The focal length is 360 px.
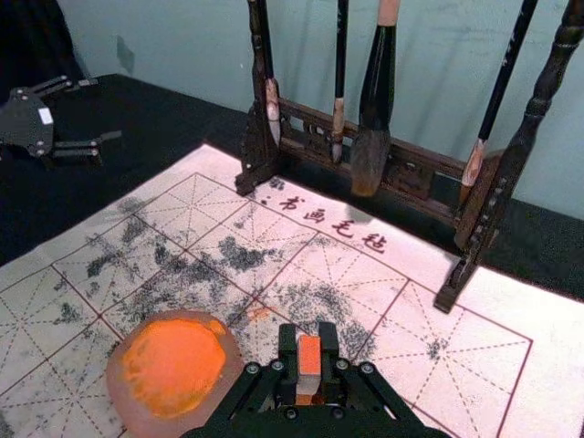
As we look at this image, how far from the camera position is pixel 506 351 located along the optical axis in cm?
26.7

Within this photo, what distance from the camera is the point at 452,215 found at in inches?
11.63

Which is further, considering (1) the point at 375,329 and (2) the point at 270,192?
(2) the point at 270,192

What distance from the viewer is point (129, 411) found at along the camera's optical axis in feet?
0.803

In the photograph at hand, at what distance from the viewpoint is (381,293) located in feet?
1.020

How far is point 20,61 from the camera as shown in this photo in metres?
0.793

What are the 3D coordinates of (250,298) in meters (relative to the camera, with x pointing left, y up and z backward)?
(0.035, -0.071, -0.321)

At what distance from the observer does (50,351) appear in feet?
0.977

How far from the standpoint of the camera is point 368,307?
303mm

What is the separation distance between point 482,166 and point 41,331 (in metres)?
0.382

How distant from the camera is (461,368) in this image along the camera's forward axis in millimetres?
261

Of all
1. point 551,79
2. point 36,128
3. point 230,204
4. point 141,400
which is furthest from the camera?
point 230,204

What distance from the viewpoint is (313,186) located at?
0.428 metres

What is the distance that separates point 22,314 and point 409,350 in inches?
13.37

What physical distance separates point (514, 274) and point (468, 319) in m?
0.068

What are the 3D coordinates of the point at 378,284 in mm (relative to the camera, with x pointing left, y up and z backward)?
(-78, -58, -318)

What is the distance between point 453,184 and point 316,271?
0.663ft

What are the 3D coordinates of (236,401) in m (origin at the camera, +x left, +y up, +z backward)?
(0.019, -0.064, -0.125)

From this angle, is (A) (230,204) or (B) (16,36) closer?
(A) (230,204)

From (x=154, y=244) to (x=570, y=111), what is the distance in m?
0.417

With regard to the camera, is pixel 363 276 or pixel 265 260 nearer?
pixel 363 276

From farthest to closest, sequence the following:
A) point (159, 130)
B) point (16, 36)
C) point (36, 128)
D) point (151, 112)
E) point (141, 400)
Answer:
1. point (16, 36)
2. point (151, 112)
3. point (159, 130)
4. point (36, 128)
5. point (141, 400)

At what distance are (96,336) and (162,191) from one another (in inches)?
7.73
